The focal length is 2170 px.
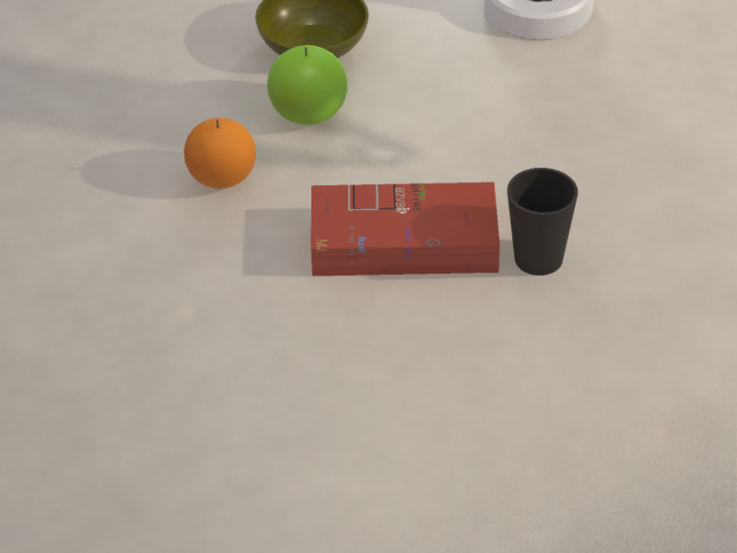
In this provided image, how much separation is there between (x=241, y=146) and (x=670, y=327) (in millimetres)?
456

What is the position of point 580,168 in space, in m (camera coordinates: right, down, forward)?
(0.214, -0.109, 2.185)

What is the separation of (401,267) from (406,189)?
0.284 feet

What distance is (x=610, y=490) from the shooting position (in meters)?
1.878

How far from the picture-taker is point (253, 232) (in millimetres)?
2122

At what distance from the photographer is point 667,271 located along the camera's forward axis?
207.5 cm

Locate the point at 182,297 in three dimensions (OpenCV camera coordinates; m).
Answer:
(-0.176, 0.020, 2.058)

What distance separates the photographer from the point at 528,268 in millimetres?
2070

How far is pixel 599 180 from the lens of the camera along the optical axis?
85.50 inches

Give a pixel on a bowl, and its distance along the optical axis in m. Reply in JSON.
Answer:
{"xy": [312, 24], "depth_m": 2.355}

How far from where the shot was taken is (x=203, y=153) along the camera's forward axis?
2126 mm

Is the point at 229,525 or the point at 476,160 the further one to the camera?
the point at 476,160

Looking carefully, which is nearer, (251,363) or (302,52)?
(251,363)

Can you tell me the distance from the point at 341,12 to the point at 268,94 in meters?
0.178

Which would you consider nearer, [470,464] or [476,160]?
[470,464]

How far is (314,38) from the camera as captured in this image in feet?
7.672

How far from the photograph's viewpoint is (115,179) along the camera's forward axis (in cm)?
218.2

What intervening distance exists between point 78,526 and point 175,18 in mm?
716
